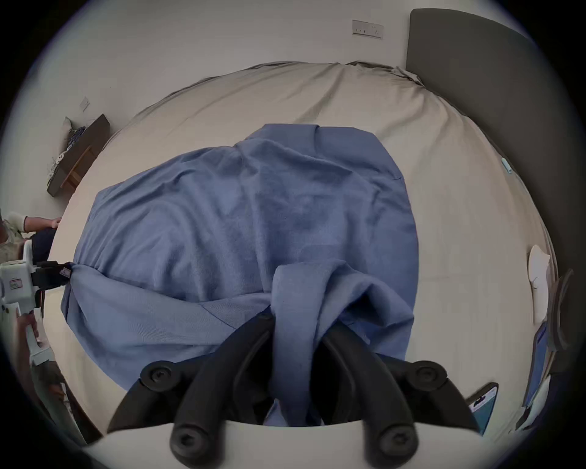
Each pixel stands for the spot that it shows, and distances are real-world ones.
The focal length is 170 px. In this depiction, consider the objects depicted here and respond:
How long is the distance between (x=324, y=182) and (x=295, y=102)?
0.27 m

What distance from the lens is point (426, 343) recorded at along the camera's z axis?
101 mm

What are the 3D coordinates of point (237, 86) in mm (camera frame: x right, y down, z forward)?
(-198, -534, 452)

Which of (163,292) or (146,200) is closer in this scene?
(163,292)

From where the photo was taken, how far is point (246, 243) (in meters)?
0.14

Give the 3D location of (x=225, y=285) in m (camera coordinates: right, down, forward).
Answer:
(-0.055, 0.041, 0.133)

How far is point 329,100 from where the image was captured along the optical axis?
11.74 inches

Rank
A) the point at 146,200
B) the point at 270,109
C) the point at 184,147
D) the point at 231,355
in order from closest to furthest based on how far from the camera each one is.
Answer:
the point at 231,355, the point at 146,200, the point at 184,147, the point at 270,109

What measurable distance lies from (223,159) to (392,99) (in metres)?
0.44

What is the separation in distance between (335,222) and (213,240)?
4.39 inches

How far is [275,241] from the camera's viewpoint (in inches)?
5.51

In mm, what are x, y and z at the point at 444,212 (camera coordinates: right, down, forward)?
(182, -28, 154)

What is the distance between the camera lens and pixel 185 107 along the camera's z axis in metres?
0.43

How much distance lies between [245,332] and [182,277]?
4.00 inches

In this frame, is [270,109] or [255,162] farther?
[270,109]

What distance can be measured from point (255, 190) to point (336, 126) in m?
0.19

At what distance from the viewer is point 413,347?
10.2 cm

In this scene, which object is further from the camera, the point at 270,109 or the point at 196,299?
the point at 270,109

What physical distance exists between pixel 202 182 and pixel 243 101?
322mm

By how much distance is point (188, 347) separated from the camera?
0.366 ft

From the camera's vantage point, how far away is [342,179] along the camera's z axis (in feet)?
0.55

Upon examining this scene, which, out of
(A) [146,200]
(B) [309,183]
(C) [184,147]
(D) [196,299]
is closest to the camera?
(D) [196,299]

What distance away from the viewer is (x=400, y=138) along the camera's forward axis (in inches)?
8.63
